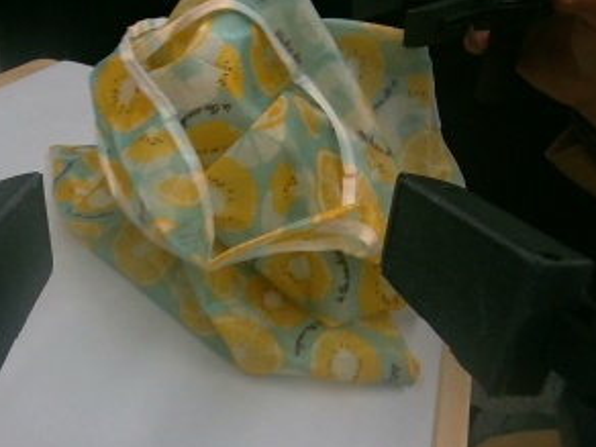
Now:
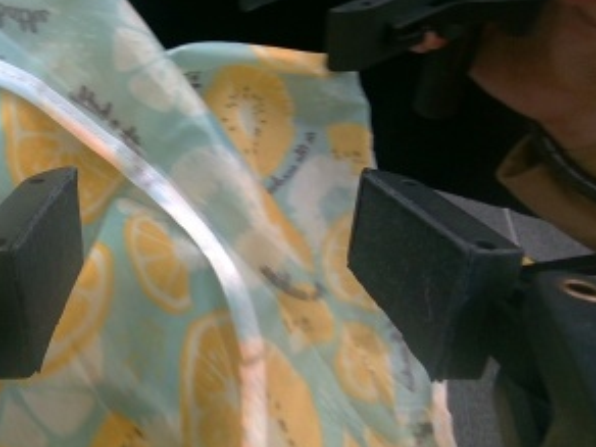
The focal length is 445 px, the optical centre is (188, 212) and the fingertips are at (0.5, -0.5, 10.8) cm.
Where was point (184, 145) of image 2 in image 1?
[324, 61]
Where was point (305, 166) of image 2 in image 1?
[389, 101]
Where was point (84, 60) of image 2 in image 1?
[281, 17]
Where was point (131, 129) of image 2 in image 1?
[297, 54]
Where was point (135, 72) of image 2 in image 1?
[305, 24]
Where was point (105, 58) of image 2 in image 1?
[291, 17]
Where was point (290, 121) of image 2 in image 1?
[382, 73]
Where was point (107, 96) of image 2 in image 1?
[288, 36]
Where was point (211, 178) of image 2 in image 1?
[336, 80]
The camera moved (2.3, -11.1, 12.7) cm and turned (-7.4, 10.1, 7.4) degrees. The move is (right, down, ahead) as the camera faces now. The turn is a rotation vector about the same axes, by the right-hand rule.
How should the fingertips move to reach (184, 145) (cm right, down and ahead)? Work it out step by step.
In image 1: (324, 61)
Lens distortion: small
With the camera's turn undone = (324, 61) rotated by (7.4, -10.1, -7.4) degrees = (223, -12)
Parallax in y = -12 − 145 = -157 px
Pixels from centre = -12 − 212 = -224 px
Depth = (focal length × move down − pixels from centre × move ahead) / parallax = (445 × (-11.1) − (-224) × 12.7) / (-157) = (-4939.5 − (-2844.8)) / (-157) = -2094.7 / (-157) = 13.3 cm
Right of the camera = (x − centre x) × depth / focal length = (184 − 188) × 13.3 / 445 = -0.1 cm
Down from the camera = (y − centre y) × depth / focal length = (145 − 212) × 13.3 / 445 = -2.0 cm
Offset = (right, down, depth) − fingertips = (-0.1, -2.0, 13.3) − (0.5, -0.5, 10.8) = (-0.6, -1.5, 2.5) cm
Between the fingers? no
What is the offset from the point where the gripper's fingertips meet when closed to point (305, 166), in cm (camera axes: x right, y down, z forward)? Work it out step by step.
In image 1: (389, 101)
Lens distortion: small
With the camera's turn undone = (389, 101) rotated by (7.4, -10.1, -7.4) degrees = (288, 26)
Parallax in y = 26 − 166 = -140 px
Pixels from centre = 26 − 212 = -186 px
Depth = (focal length × move down − pixels from centre × move ahead) / parallax = (445 × (-11.1) − (-186) × 12.7) / (-140) = (-4939.5 − (-2362.2)) / (-140) = -2577.3 / (-140) = 18.4 cm
Right of the camera = (x − centre x) × depth / focal length = (305 − 188) × 18.4 / 445 = 4.8 cm
Down from the camera = (y − centre y) × depth / focal length = (166 − 212) × 18.4 / 445 = -1.9 cm
Offset = (right, down, depth) − fingertips = (4.8, -1.9, 18.4) − (0.5, -0.5, 10.8) = (4.3, -1.4, 7.6) cm
Between the fingers? no
